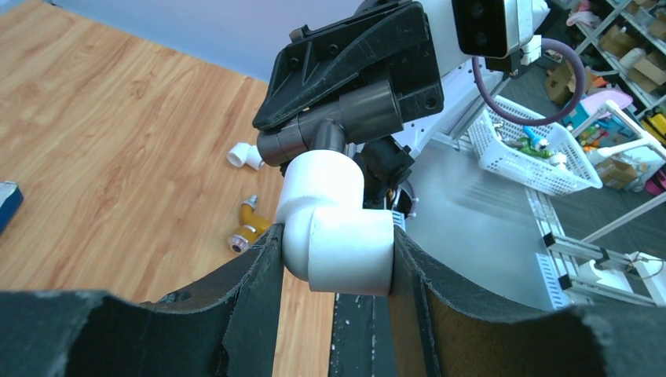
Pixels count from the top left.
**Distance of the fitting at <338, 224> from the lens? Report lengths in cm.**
Around 12.4 centimetres.

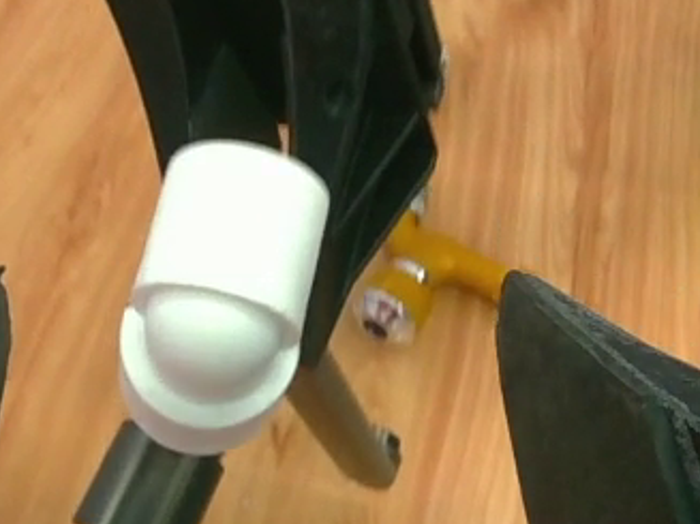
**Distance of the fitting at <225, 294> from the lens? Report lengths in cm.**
Around 16.6 centimetres.

